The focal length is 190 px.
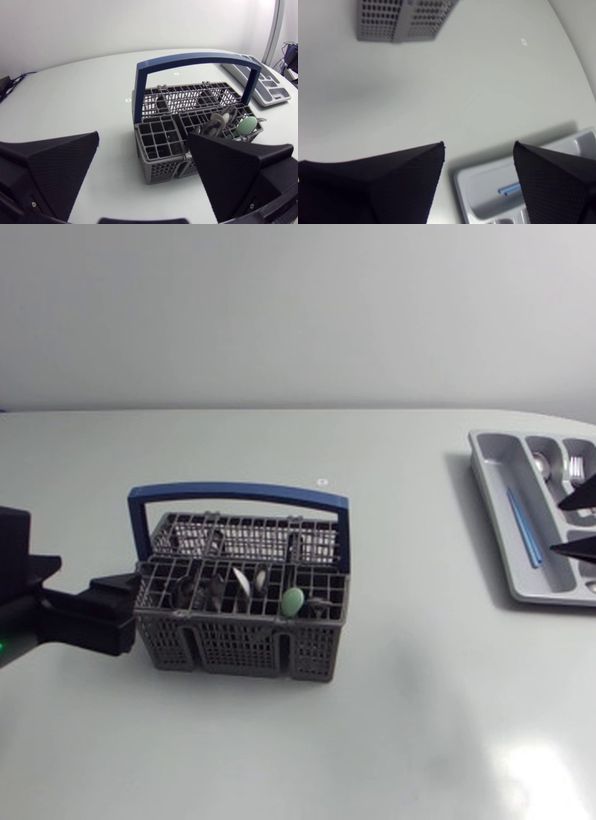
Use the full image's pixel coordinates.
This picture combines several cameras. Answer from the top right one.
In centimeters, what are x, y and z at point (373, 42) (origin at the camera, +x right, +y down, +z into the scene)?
(-12.8, -11.3, 29.7)

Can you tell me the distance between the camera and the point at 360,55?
0.931 feet

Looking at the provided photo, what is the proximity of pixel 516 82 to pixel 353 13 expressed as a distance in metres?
0.36

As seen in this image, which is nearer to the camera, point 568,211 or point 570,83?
point 568,211

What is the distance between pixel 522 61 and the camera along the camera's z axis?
0.41 meters

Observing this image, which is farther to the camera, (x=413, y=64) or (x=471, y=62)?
(x=471, y=62)

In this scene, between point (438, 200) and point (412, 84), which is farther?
point (412, 84)

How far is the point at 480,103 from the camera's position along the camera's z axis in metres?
0.34

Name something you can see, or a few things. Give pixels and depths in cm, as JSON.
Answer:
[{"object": "organizer", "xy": [473, 183], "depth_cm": 29.2}]

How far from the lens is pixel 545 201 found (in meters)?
0.07

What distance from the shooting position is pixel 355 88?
0.27 m

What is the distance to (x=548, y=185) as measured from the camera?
63 mm

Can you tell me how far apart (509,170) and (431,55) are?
24.6 centimetres

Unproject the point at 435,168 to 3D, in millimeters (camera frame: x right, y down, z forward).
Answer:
(-7, 32, 107)

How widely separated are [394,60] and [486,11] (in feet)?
0.86

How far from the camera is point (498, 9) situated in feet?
1.43

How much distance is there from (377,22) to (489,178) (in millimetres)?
304

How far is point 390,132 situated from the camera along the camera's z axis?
272 millimetres
